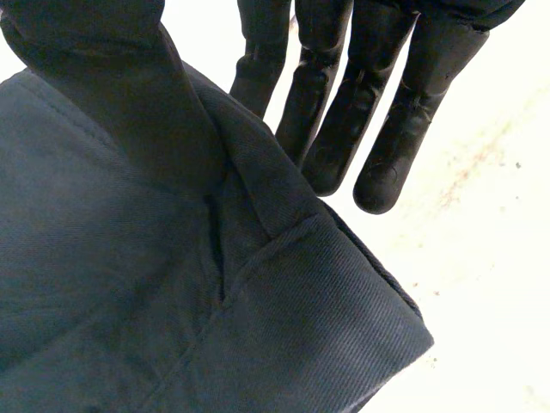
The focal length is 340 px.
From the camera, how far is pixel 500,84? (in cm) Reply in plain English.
The depth of pixel 500,84 is 61 cm.

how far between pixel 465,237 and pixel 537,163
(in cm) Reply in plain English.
Measured in 3D, the distance from pixel 465,237 to pixel 537,163 is 17 cm.

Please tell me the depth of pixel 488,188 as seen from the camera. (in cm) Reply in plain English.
The camera sees pixel 488,188 at a depth of 60 cm.

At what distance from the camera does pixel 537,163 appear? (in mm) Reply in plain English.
Looking through the camera, pixel 537,163 is about 563 mm away.

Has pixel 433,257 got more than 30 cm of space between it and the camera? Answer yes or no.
yes

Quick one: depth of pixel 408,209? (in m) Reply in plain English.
The range from the camera to pixel 408,209 is 0.67 m.

